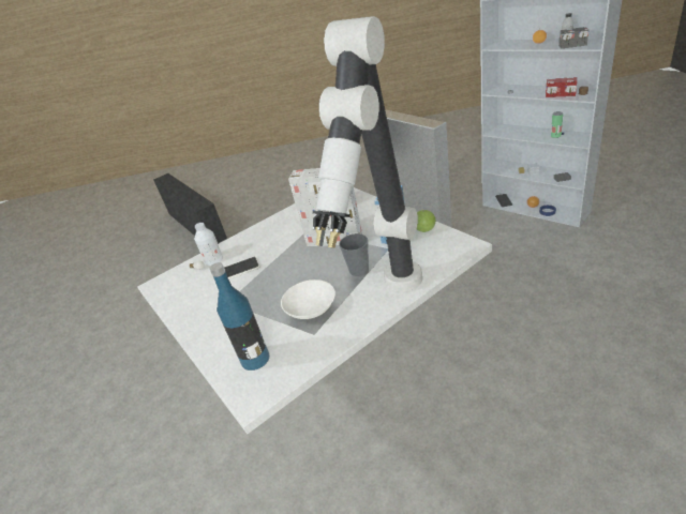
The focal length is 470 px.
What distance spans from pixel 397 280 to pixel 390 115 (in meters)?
1.583

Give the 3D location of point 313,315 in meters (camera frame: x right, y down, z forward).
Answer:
(-0.078, 0.154, 1.233)

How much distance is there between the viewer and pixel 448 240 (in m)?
1.460

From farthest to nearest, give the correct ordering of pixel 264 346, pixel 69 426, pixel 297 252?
pixel 69 426, pixel 297 252, pixel 264 346

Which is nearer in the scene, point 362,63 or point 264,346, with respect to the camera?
point 362,63

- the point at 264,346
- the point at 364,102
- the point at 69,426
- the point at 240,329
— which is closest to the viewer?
the point at 364,102

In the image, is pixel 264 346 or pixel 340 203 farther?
pixel 264 346

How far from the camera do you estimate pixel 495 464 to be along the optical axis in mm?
1669

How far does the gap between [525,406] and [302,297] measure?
3.516ft

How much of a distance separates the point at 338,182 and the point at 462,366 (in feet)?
4.625

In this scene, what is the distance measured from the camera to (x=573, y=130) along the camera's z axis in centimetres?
259.1

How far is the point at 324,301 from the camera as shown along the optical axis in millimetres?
1322

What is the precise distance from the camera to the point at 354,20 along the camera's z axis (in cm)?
87.8

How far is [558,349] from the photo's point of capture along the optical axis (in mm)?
2021

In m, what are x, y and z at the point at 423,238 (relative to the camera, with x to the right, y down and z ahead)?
(0.259, -0.060, 1.493)

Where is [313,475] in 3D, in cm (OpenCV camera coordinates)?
(-11.1, 82.5, 175.7)

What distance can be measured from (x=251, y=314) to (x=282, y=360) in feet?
0.526

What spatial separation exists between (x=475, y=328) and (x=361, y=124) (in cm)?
155.9

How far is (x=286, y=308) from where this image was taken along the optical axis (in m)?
1.293

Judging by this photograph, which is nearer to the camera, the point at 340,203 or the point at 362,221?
the point at 340,203

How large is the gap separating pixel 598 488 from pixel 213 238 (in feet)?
4.986

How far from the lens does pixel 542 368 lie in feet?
6.420

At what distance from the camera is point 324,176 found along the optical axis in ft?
2.936
